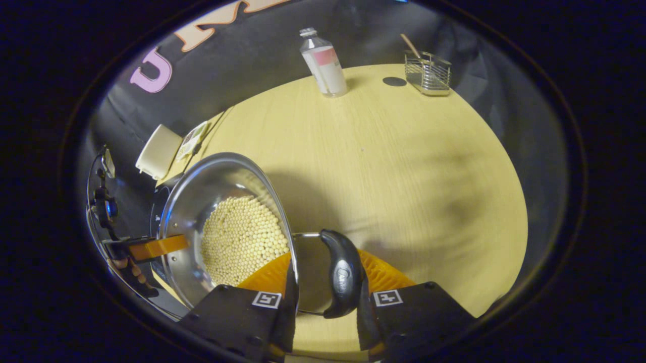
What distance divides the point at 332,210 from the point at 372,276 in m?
0.12

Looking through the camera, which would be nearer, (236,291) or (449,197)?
(236,291)

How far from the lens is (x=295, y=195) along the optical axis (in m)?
0.23

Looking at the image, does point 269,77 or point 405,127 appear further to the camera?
point 269,77

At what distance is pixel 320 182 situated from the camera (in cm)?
23.1

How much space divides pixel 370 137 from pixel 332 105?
131 mm

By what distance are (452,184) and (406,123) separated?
5.38 inches

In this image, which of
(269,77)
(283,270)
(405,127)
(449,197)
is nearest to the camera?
(283,270)

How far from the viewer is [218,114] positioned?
0.49 meters

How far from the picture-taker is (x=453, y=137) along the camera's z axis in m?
0.19

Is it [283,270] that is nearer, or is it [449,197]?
[283,270]

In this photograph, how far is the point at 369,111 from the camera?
10.34 inches

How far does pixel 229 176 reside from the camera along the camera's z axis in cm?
20.2

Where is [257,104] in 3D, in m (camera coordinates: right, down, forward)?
(-0.204, -0.280, 0.407)

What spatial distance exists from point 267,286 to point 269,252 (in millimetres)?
117

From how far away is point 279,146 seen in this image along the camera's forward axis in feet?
0.95

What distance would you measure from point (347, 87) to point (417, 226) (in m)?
0.35

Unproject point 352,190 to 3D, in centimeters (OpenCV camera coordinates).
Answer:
(3.7, 0.7, 21.3)

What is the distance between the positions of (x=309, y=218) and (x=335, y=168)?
89 millimetres

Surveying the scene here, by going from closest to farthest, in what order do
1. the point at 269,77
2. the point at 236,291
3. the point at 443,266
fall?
the point at 236,291 → the point at 443,266 → the point at 269,77

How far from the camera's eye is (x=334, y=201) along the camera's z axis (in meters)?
0.21

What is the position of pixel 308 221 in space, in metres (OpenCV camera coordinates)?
(-0.021, 0.054, 0.212)

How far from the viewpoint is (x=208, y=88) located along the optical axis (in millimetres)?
357
